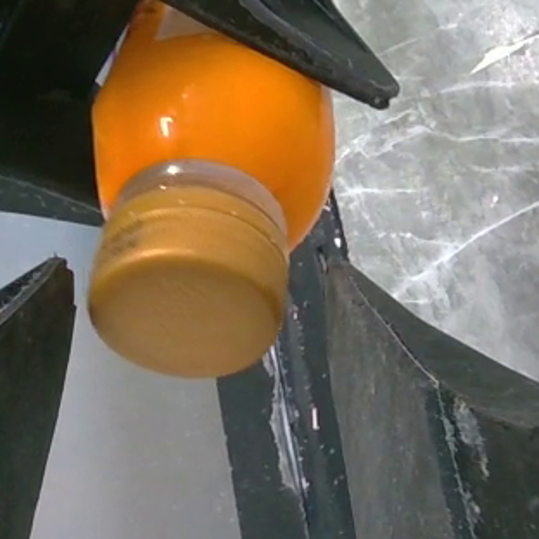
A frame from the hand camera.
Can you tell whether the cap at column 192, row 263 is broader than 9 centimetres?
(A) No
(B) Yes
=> A
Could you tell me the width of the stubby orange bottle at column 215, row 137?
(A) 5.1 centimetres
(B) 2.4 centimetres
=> A
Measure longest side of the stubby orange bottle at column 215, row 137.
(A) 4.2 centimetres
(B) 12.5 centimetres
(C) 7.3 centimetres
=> C
